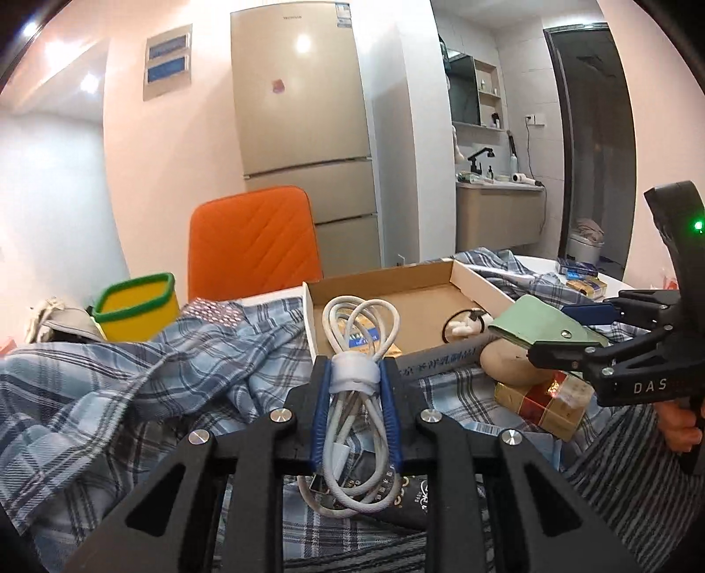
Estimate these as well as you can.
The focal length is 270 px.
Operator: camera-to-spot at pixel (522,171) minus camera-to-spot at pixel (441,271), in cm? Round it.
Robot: 126 centimetres.
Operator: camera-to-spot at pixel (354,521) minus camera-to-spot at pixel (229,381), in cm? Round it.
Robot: -9 centimetres.
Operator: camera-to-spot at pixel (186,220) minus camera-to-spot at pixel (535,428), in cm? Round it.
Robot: 114 centimetres.
